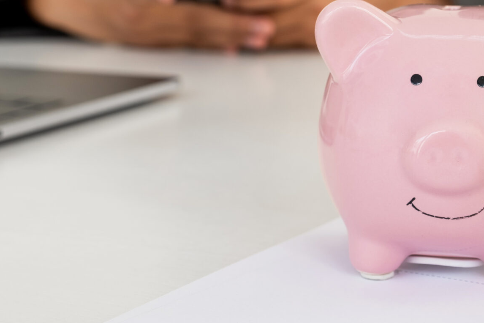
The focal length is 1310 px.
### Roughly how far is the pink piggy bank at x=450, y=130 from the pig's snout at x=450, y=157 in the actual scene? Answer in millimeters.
9 mm

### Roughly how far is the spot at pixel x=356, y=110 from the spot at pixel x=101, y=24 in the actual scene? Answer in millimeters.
491 mm

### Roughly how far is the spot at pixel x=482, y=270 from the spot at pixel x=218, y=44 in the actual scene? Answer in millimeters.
426 mm

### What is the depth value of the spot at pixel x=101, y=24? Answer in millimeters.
881 mm

